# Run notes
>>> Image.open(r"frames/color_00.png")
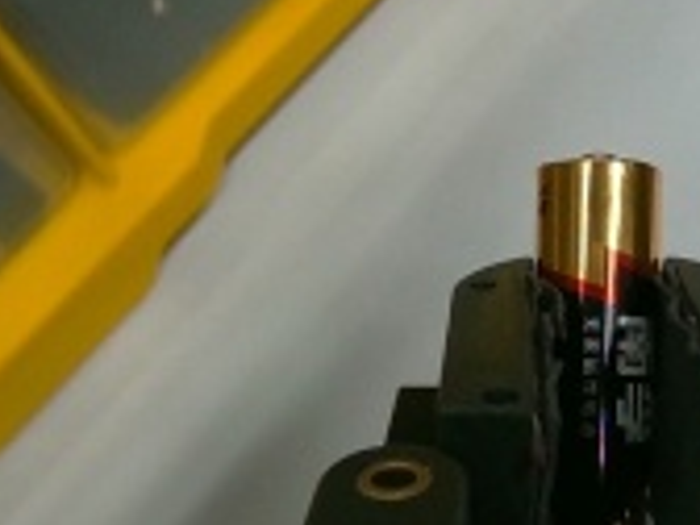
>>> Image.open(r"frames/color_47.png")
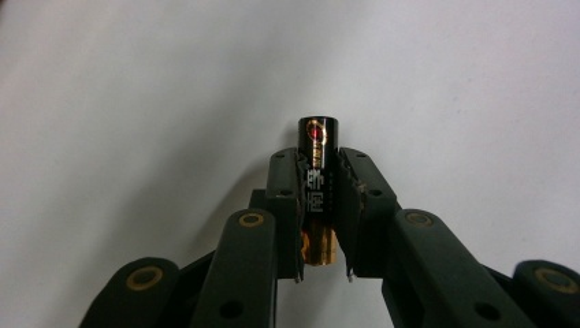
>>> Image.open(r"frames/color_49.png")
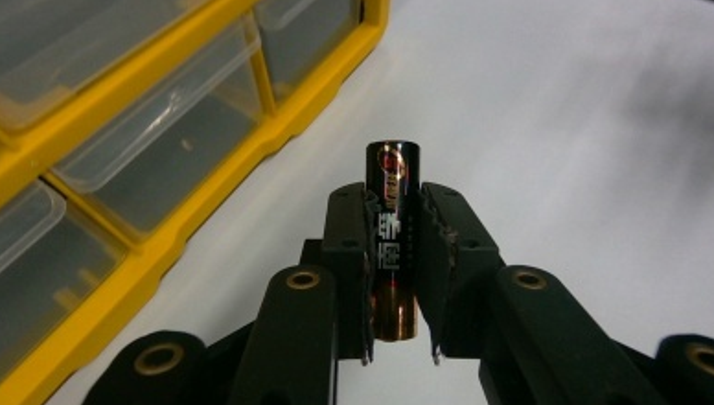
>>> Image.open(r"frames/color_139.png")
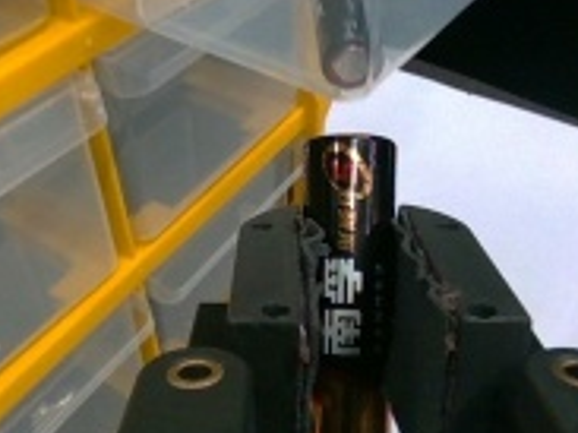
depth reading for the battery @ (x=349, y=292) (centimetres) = 9.2
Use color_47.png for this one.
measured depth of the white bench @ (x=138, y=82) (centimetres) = 11.8
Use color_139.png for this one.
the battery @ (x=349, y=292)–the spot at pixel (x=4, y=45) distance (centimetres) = 13.6
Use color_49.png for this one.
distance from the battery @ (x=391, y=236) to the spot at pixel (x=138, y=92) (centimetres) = 13.8
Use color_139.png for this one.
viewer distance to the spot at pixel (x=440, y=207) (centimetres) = 45.9
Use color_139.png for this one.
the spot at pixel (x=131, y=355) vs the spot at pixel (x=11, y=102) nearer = spot at pixel (x=11, y=102)
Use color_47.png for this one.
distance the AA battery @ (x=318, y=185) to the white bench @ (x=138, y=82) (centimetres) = 8.4
